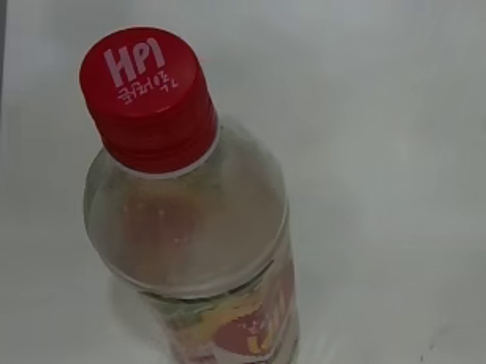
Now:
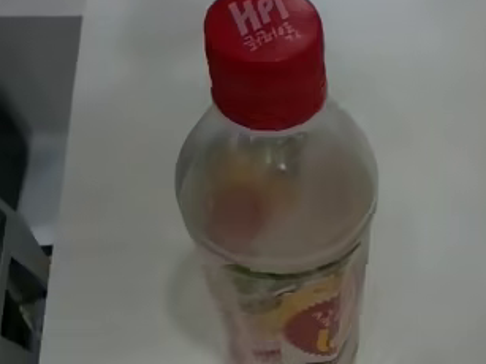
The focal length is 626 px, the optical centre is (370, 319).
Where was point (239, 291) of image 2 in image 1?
[160, 312]
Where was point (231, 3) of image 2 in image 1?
[107, 51]
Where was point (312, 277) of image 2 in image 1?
[226, 298]
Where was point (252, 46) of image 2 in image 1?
[127, 99]
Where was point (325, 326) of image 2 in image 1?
[252, 334]
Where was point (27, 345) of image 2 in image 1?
out of view
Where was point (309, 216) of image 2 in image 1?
[214, 244]
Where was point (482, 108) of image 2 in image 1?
[423, 83]
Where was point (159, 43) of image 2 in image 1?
[89, 27]
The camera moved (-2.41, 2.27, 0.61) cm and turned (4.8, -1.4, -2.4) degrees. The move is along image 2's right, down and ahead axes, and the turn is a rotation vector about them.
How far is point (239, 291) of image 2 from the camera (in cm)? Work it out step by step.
Match in image 1: (160, 312)
Lens distortion: small
Corrected for the turn = (160, 312) rotated by (-4.8, 1.4, 2.4) degrees = (176, 356)
Disparity in y = 356 − 291 = 65 px
Pixels from centre = 356 − 319 = 37 px
Depth = (focal length × move down − pixels from centre × move ahead) / disparity = (626 × 2.27 − 37 × 0.61) / 65 = (1421.02 − 22.57) / 65 = 1398.45 / 65 = 21.5 cm
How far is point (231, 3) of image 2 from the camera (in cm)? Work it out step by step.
Match in image 1: (107, 51)
Lens distortion: small
Corrected for the turn = (107, 51) rotated by (-4.8, 1.4, 2.4) degrees = (143, 103)
Disparity in y = 103 − 3 = 100 px
Pixels from centre = 103 − 319 = -216 px
Depth = (focal length × move down − pixels from centre × move ahead) / disparity = (626 × 2.27 − (-216) × 0.61) / 100 = (1421.02 − (-131.76)) / 100 = 1552.78 / 100 = 15.5 cm
